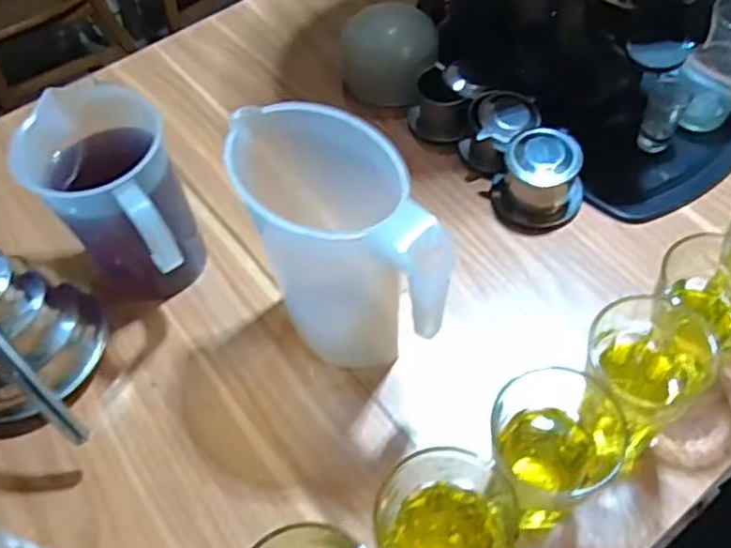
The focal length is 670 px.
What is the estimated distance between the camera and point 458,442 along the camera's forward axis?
1.866 ft

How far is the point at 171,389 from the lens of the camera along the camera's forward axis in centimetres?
61.2

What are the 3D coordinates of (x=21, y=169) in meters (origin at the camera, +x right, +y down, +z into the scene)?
(-0.266, -0.081, 0.546)

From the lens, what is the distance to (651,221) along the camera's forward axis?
0.660 meters

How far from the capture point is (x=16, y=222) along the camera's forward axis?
2.442ft

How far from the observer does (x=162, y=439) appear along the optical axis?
586 millimetres

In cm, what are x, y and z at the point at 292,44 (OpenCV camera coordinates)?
(-8.9, -28.8, 86.1)

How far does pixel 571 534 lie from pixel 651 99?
45.4 centimetres

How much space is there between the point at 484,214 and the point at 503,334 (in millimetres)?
136

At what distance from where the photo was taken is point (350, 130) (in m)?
0.485

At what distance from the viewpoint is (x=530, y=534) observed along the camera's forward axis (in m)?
0.517

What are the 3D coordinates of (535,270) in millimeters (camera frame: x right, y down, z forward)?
(166, -3, 646)

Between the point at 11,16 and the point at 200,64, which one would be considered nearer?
the point at 200,64

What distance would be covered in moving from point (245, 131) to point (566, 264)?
0.335 m

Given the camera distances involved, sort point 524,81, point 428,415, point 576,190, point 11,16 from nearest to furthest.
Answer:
point 428,415
point 576,190
point 524,81
point 11,16

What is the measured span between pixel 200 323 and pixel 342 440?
7.17 inches

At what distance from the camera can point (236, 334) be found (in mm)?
636

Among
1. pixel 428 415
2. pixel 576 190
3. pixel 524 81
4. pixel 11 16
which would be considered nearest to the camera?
pixel 428 415

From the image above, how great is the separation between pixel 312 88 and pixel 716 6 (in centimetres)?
44.5

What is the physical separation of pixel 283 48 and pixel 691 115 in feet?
1.625

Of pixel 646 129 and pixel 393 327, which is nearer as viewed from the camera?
pixel 393 327

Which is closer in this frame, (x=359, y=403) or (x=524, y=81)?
(x=359, y=403)

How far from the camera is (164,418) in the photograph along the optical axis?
598 mm
